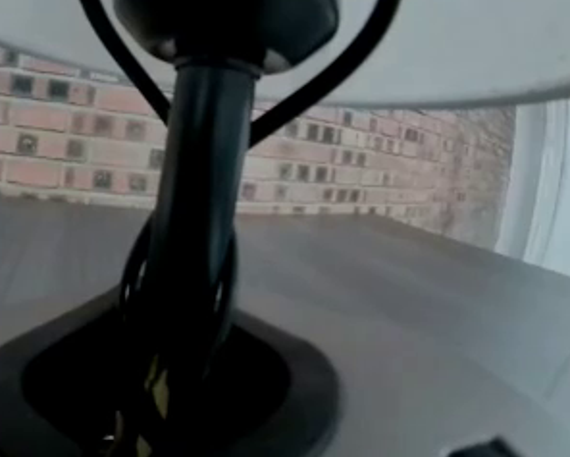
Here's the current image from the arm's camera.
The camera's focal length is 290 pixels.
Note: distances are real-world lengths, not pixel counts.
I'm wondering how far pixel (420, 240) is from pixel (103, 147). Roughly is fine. Approx. 33 inches.
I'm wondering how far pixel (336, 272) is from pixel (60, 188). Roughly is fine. Approx. 21 inches.
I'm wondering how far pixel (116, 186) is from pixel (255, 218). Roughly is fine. Approx. 14 inches.
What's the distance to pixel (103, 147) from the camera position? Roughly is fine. Approx. 19 inches.
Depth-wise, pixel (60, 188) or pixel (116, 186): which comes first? Pixel (60, 188).
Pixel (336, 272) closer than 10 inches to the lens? No.
